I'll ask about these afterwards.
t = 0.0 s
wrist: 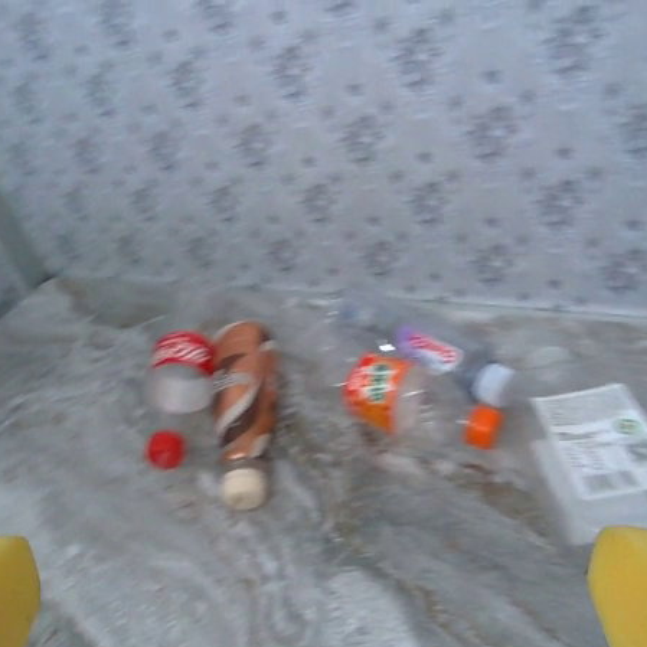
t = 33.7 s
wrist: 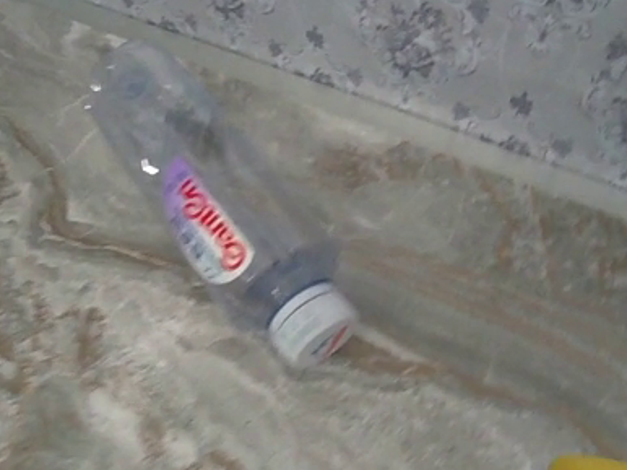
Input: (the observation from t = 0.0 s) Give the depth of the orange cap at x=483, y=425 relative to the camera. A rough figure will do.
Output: The camera sees the orange cap at x=483, y=425 at a depth of 15 in.
